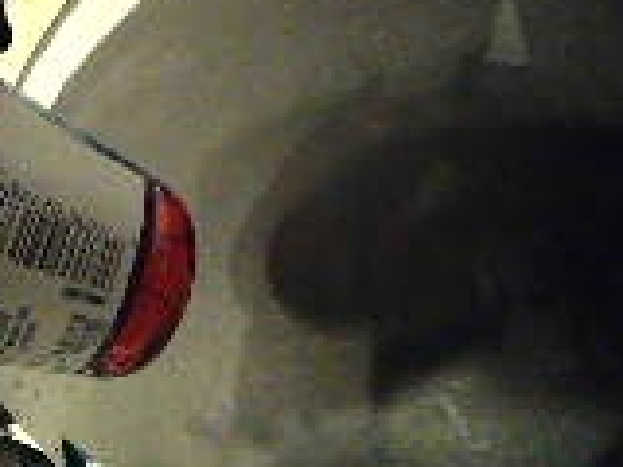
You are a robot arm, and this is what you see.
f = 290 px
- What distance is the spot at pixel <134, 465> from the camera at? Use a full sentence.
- The distance between the lens and the spot at pixel <134, 465> is 14.9cm.
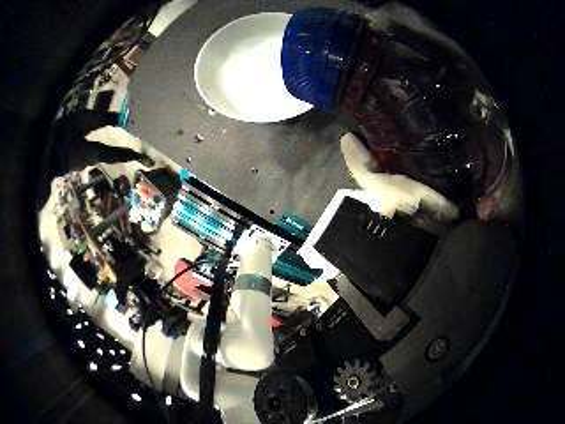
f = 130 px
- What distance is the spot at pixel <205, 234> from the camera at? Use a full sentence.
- The distance between the lens and the spot at pixel <205, 234> is 43.9cm.
